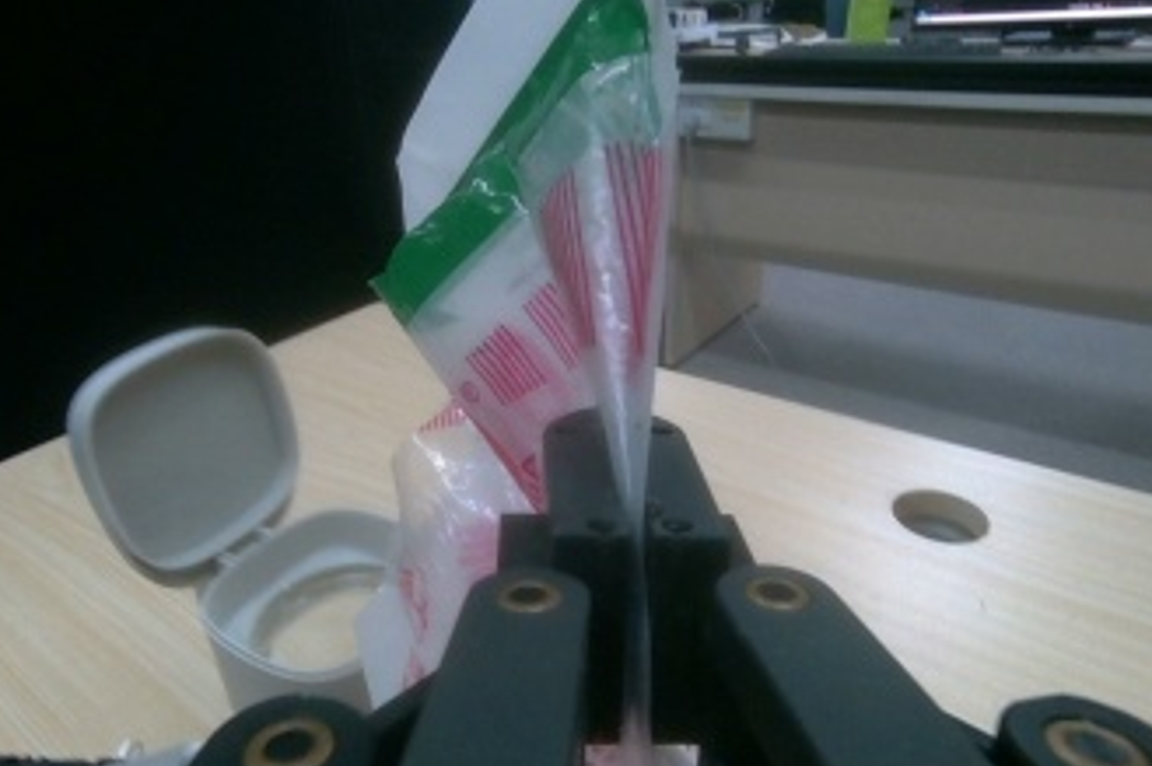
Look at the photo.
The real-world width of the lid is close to 76 mm.
